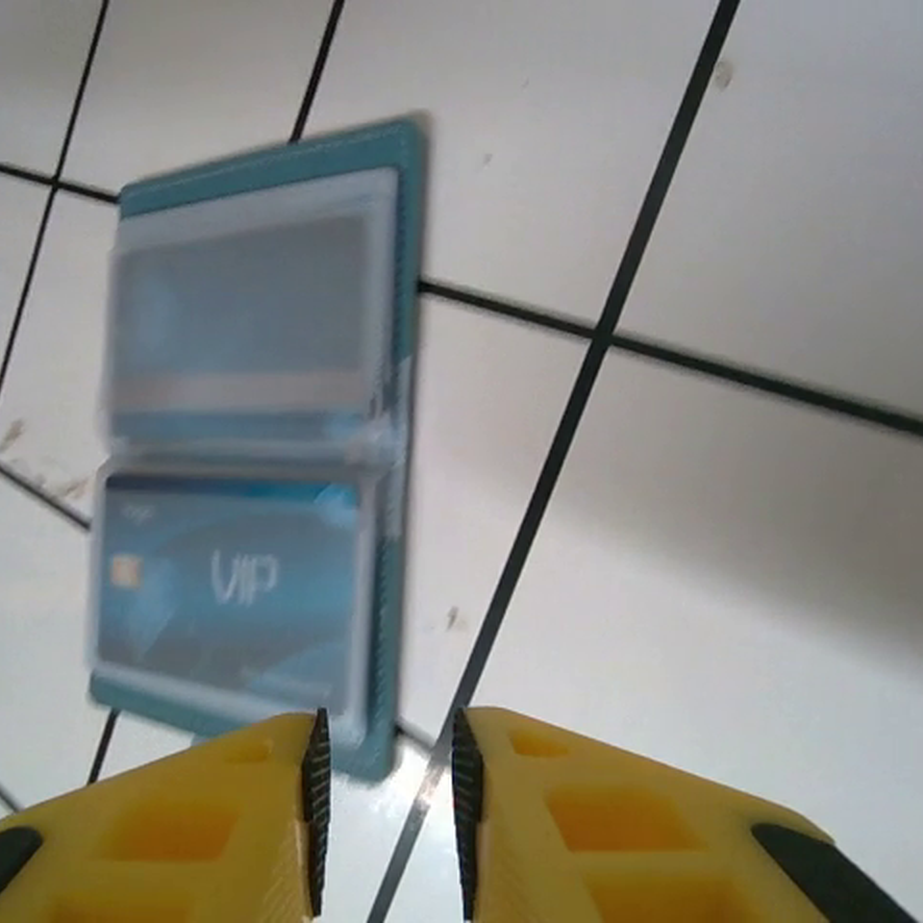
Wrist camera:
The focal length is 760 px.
**In an unaltered print of this photo, which half, left or right, should you tell a friend to check for the card holder located at 256,395? Return JSON.**
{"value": "left"}

**If the card holder located at 256,395 gets towed away from the middle of the image, which side goes first, right or left? Return JSON.**
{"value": "left"}

